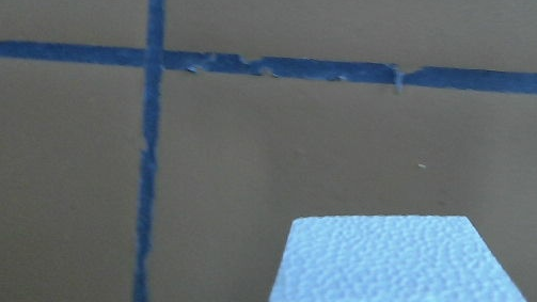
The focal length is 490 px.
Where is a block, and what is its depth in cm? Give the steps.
Location: (357, 274)
Edges: (277, 275), (507, 275)
Size in pixels = 507 - 277 = 230 px
Physical size ≈ 4.7 cm
Depth = focal length * physical size / size in pixels = 490 * 4.7 / 230 = 10.0 cm
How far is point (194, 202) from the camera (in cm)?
25.3
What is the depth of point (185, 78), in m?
0.255
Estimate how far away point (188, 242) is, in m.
0.253
